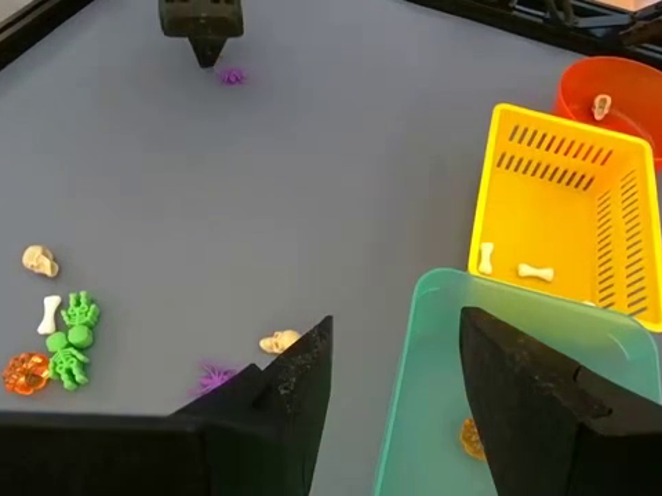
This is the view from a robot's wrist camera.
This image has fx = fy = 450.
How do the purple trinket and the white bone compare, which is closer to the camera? It's the white bone.
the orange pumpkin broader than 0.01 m yes
